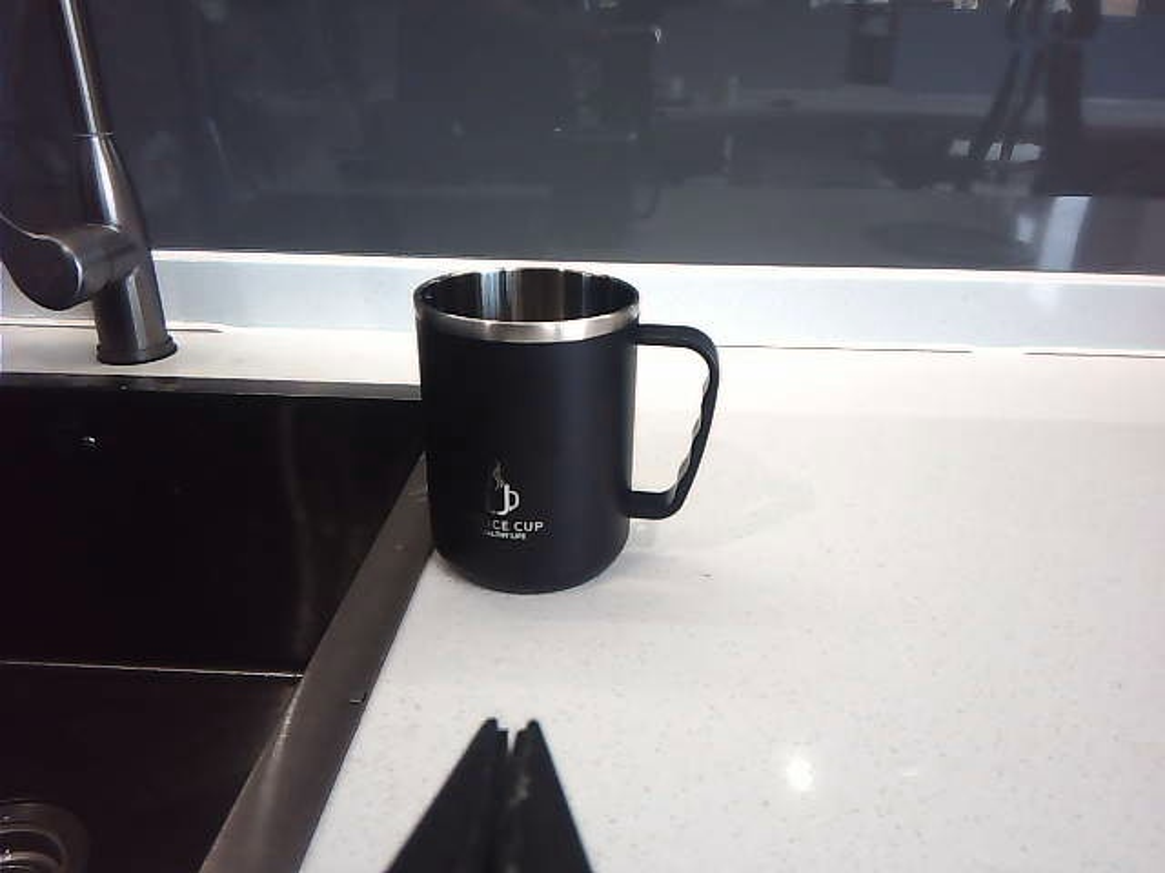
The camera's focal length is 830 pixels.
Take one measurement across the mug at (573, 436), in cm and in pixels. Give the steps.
True size: about 12.5 cm
Edges: (561, 270), (585, 581)
Size in pixels = sqrt((585 - 561)^2 + (581 - 270)^2) = 312 px
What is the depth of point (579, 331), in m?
0.278
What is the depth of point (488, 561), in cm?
31.0
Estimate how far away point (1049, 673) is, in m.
0.283
